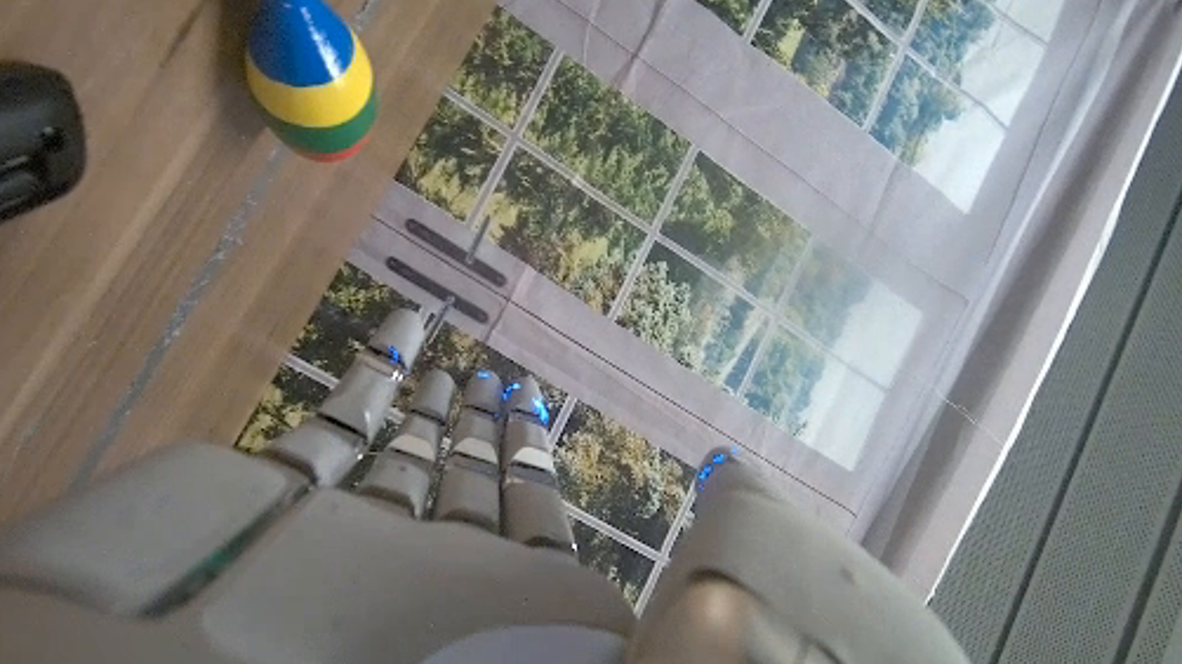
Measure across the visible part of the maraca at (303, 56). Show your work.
Actual span ≈ 5.1 cm
Edges: (249, 87), (352, 30)
Apparent span = √((352 - 249)² + (87 - 30)²) = 118 px
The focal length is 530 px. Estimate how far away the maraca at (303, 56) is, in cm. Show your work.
Depth = focal length × actual span / apparent span = 530 × 5.1 / 118 = 22.9 cm
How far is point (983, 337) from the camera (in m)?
0.758
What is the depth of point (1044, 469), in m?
1.240
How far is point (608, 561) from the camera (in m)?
0.663
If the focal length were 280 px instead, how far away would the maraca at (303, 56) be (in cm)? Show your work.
Depth = focal length × actual span / apparent span = 280 × 5.1 / 118 = 12.1 cm
